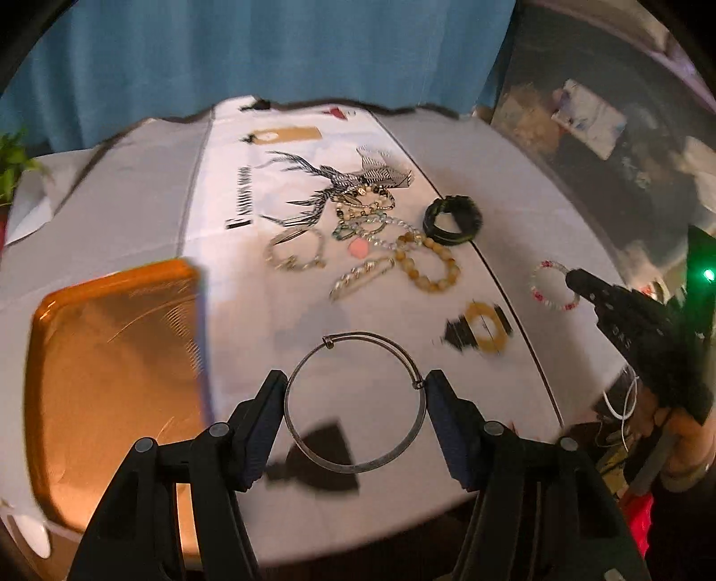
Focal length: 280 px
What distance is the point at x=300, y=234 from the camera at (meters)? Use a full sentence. Along the camera's viewing axis, the point at x=300, y=234 is 0.268 m out.
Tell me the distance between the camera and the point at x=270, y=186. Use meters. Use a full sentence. In camera coordinates, the point at x=270, y=186 has a depth of 0.304 m.
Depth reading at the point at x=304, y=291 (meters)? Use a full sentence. From where the picture was taken, the point at x=304, y=291 is about 0.235 m away.
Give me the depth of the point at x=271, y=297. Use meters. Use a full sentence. From where the picture was taken, the point at x=271, y=297 is about 0.228 m away.
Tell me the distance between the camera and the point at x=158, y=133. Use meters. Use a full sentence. From the lens, the point at x=158, y=133 is about 0.364 m away.
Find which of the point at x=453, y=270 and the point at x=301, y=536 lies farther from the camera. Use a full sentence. Of the pair the point at x=453, y=270 and the point at x=301, y=536, the one farther out is the point at x=453, y=270.
